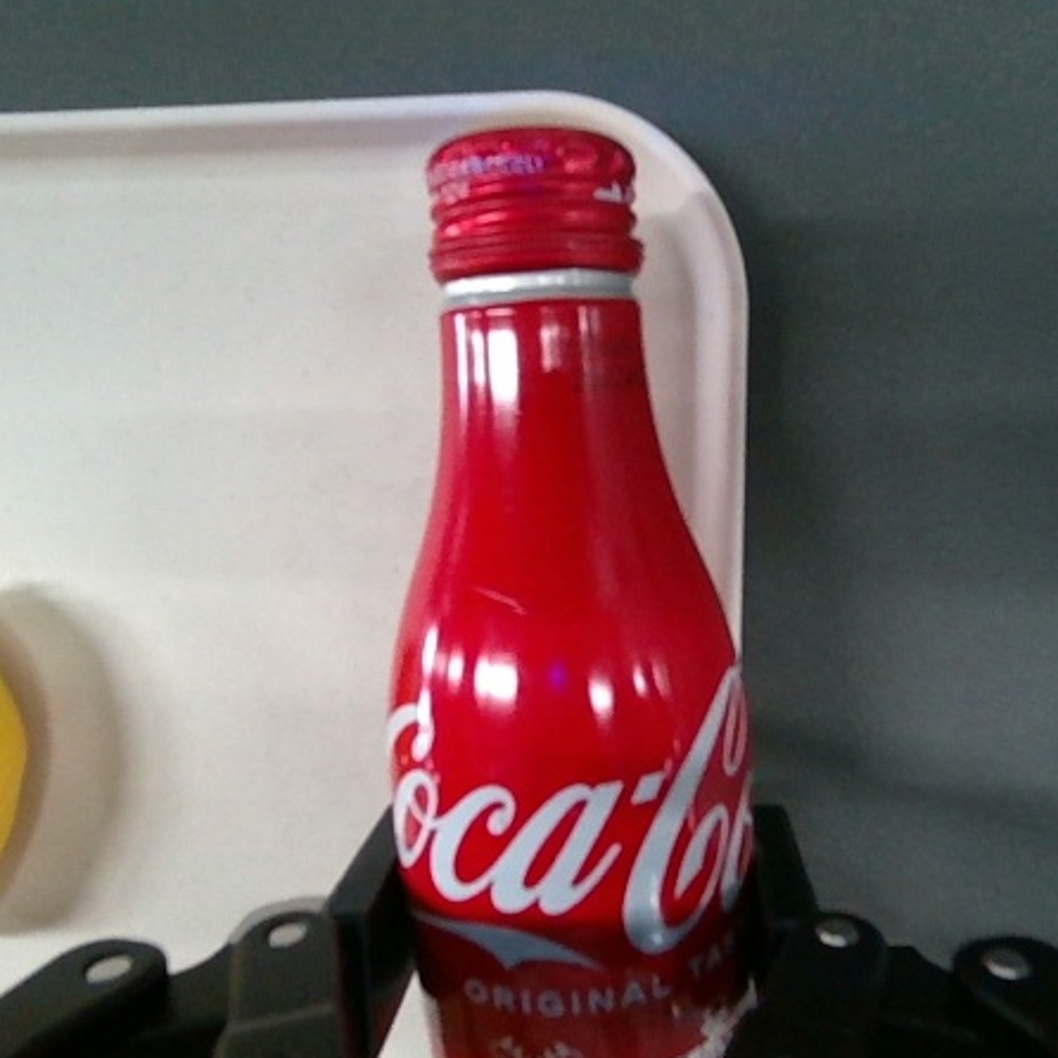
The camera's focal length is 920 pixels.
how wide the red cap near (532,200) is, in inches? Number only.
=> 0.7
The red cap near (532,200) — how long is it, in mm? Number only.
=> 26
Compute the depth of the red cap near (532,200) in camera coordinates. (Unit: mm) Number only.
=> 109
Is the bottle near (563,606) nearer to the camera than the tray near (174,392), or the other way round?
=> bottle
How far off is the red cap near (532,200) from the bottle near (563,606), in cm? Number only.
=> 4.9
